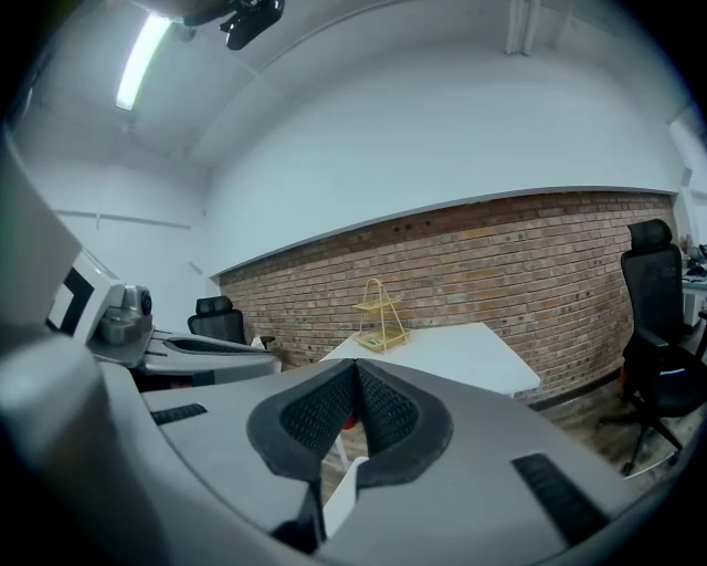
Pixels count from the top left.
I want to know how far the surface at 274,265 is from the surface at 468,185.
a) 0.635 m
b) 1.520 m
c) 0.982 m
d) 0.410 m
b
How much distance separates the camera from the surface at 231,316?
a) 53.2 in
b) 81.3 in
a
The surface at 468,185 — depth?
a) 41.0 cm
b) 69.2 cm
b
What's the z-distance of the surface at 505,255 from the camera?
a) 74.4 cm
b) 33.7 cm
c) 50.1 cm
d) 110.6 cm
a
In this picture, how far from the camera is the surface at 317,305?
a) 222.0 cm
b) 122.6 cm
b
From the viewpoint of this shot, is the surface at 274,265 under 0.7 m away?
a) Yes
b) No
b
